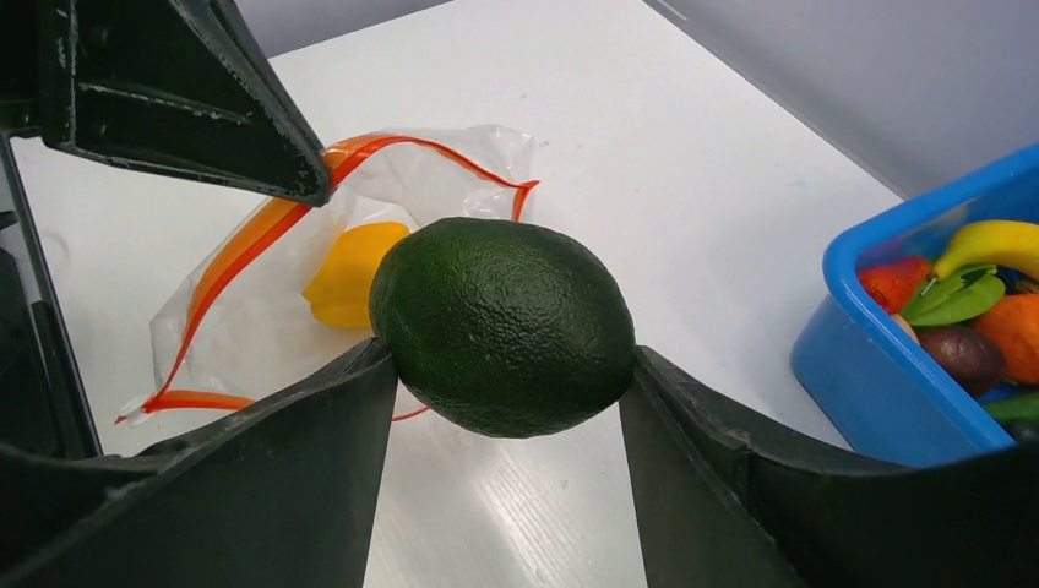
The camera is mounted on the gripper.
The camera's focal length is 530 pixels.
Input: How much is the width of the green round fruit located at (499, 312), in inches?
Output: I'd say 2.3 inches.
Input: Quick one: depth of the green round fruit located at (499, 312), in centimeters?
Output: 11.9 centimeters, roughly.
